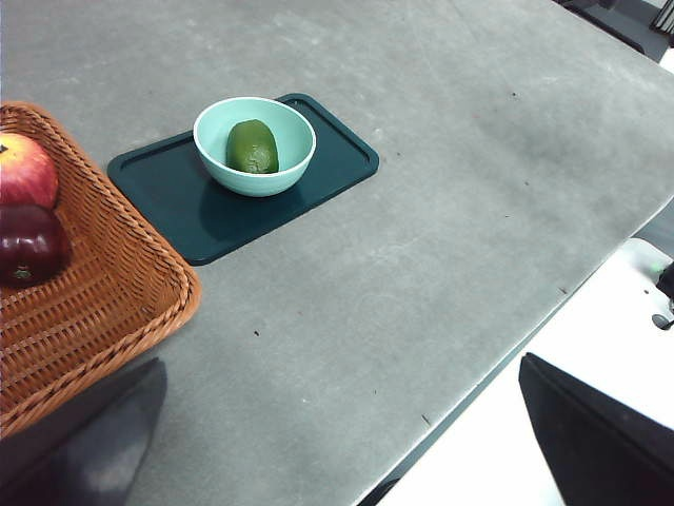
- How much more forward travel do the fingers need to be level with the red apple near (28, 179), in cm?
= 28.0
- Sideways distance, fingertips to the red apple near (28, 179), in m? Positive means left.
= +0.257
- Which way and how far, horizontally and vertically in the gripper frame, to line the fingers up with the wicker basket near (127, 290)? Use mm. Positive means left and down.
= (+184, +99)
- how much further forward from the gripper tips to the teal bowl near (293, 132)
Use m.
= 0.427
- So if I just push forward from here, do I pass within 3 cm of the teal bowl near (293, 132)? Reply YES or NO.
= NO
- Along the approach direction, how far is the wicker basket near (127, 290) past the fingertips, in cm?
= 26.2
